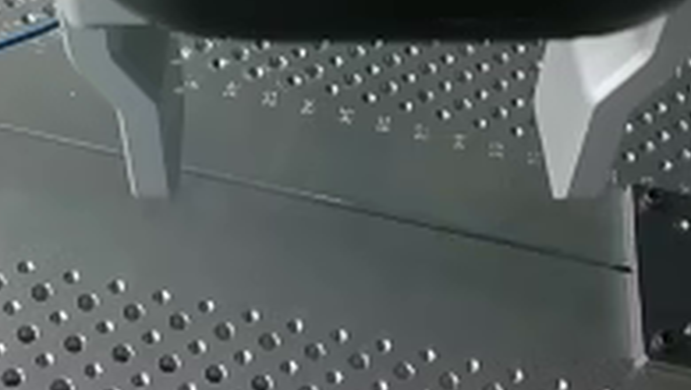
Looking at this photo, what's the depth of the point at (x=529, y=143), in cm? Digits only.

56.3

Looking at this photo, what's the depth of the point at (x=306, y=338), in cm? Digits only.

47.1

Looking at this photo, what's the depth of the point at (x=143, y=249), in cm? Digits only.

47.7

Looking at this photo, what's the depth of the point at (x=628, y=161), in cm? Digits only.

57.0

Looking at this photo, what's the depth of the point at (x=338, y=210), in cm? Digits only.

51.3

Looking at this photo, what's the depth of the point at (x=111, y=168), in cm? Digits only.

49.7

